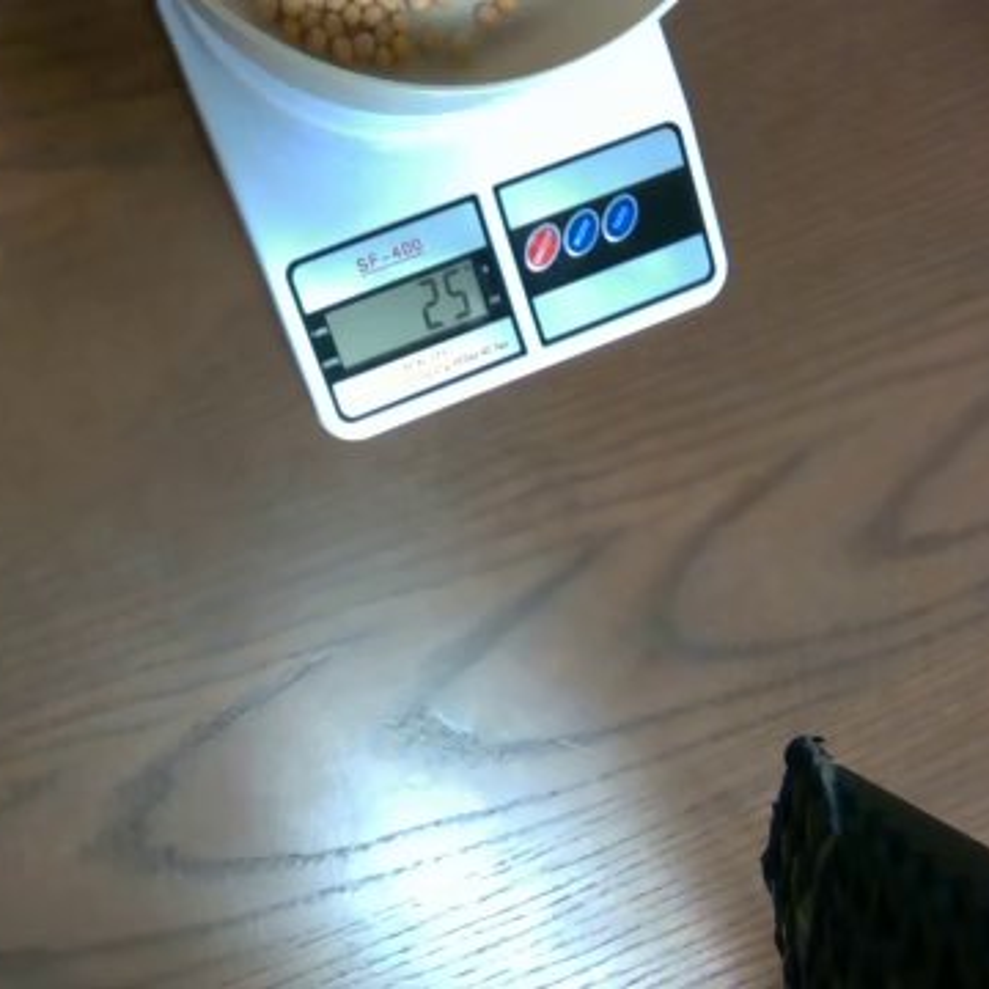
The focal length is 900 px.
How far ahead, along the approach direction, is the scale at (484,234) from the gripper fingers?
About 228 millimeters
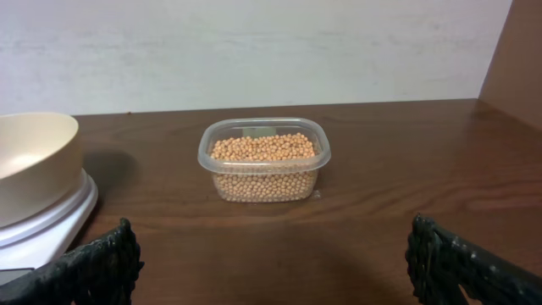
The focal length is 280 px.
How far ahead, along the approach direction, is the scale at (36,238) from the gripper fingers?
About 142 millimeters
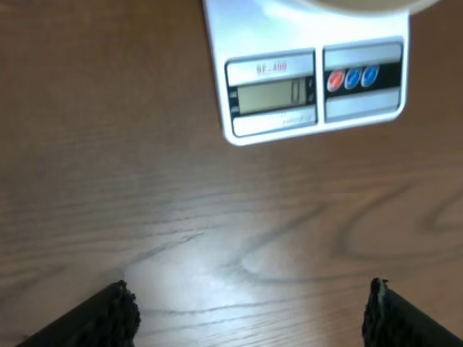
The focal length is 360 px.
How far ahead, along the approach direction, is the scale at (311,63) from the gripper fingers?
About 206 millimeters
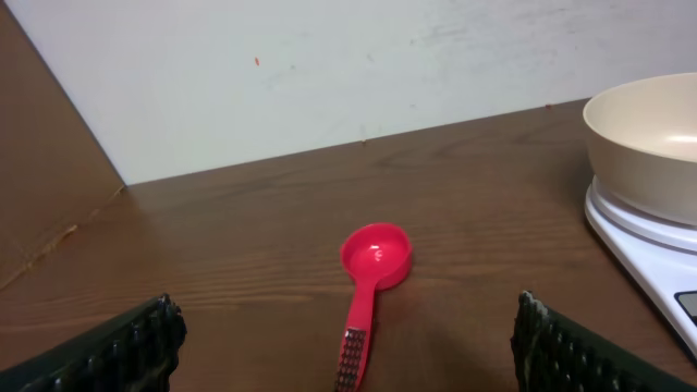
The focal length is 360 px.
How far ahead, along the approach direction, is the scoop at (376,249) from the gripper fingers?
About 216 millimeters
